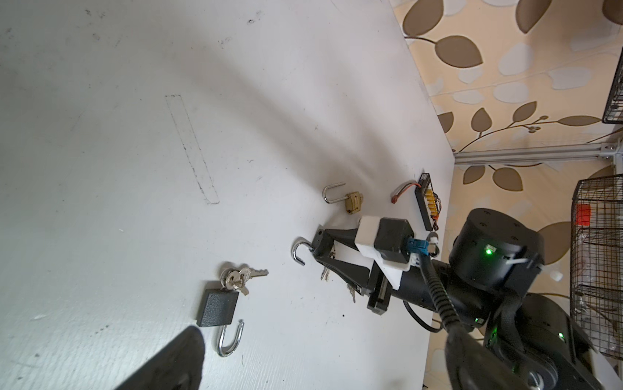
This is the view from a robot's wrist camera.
From where the picture was taken, pixel <89, 269> is about 0.174 m away.
In this image, pixel <474, 162> is behind pixel <56, 123> by roughly 0.689 m.
The depth of the brass padlock @ <353, 202> is 0.378 m.
Pixel <405, 43> has a depth from the camera of 0.525 m.
Ranking pixel <531, 182> and pixel <85, 245> by depth, the farther comes out as pixel <531, 182>.
